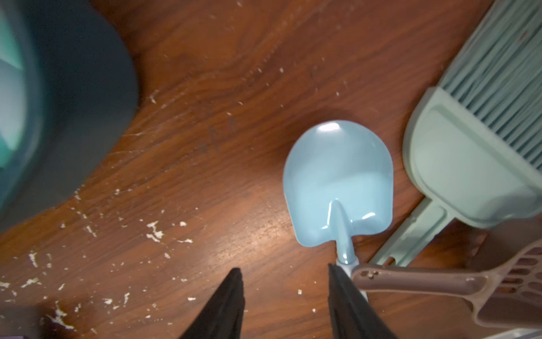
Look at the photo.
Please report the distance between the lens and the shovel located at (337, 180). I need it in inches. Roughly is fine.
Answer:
Roughly 6 inches.
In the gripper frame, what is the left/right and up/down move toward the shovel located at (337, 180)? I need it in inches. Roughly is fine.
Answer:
Right 2 inches; up 1 inch.
